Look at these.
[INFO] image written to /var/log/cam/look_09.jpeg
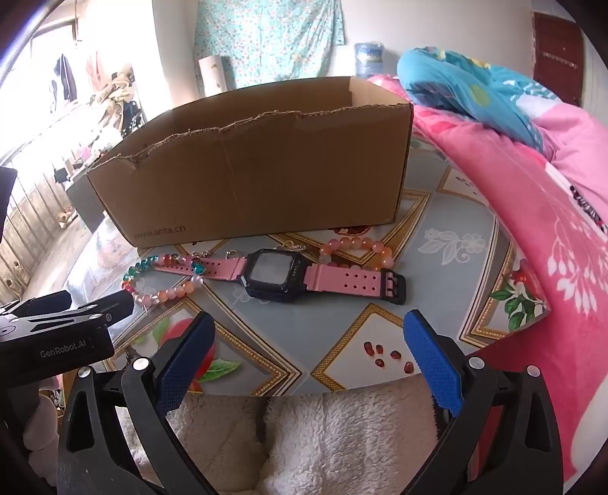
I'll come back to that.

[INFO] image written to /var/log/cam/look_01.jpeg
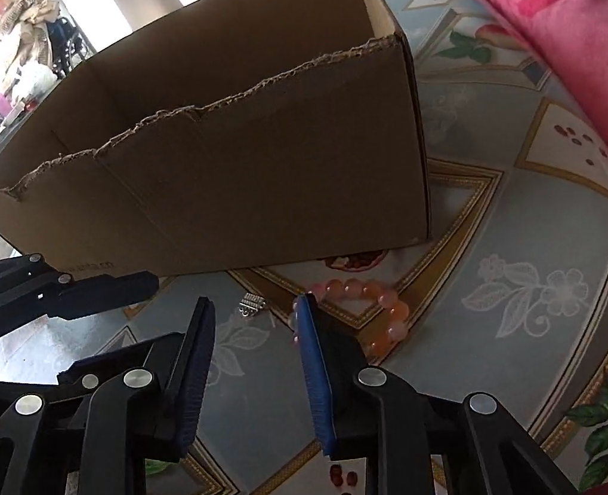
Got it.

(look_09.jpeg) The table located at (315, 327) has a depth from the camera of 155 millimetres.
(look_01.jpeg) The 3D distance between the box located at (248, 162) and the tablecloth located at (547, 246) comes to 143 millimetres.
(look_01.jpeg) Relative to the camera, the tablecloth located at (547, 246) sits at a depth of 146 millimetres.
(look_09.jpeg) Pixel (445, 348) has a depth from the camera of 73 millimetres.
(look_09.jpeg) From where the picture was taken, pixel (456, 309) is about 142 millimetres away.
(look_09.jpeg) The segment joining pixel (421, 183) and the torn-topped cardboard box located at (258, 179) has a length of 180 millimetres.
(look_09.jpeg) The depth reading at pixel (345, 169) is 169 millimetres.
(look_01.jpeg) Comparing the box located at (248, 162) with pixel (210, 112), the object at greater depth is the box located at (248, 162).
